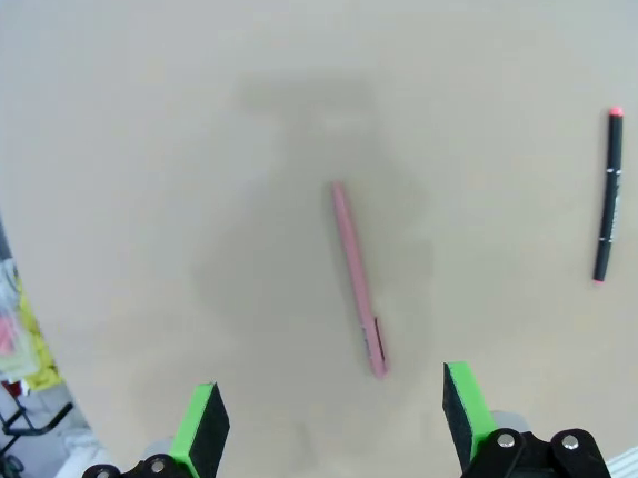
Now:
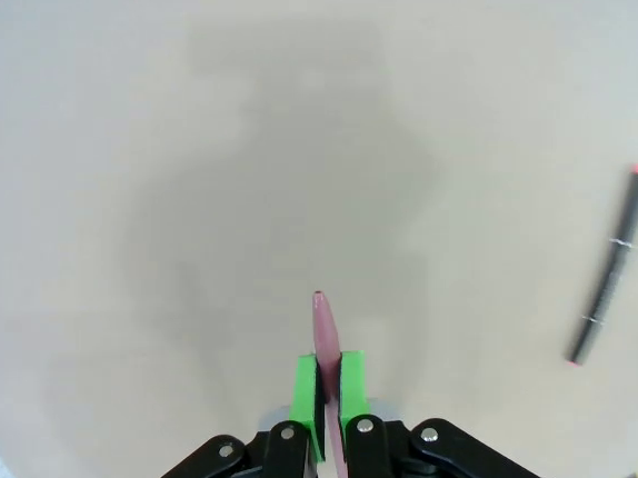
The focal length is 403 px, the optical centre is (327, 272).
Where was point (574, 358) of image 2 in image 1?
[596, 275]
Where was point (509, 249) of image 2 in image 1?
[521, 183]
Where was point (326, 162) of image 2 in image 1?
[378, 130]
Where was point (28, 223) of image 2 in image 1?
[151, 197]
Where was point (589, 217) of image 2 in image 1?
[581, 153]
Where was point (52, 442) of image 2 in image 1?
[155, 399]
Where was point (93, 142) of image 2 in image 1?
[207, 130]
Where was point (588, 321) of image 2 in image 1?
[600, 241]
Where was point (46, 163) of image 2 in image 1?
[167, 148]
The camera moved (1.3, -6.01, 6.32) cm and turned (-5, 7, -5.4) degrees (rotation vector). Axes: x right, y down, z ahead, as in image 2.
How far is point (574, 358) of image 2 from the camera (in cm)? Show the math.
Same point in image 1: (596, 275)
Lens distortion: too large to triangulate
Estimated depth ≈ 22.8 cm
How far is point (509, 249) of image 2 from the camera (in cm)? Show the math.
Same point in image 1: (521, 183)
Lens distortion: too large to triangulate
Estimated depth ≈ 19.8 cm
